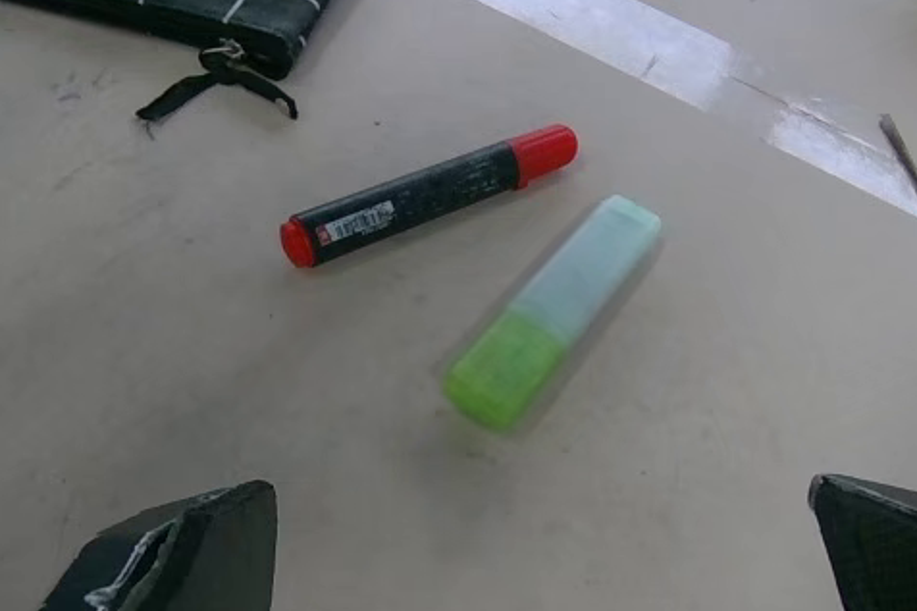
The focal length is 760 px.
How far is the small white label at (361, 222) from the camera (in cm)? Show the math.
True span ≈ 2.7 cm
Opposite edges: (318, 239), (394, 211)
Span in pixels = √((394 - 318)² + (239 - 211)²) = 81 px
Distance = focal length × true span / span in pixels = 760 × 2.7 / 81 = 25.3 cm
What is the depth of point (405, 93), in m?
0.284
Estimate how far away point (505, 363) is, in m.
0.227
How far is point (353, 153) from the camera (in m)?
0.265
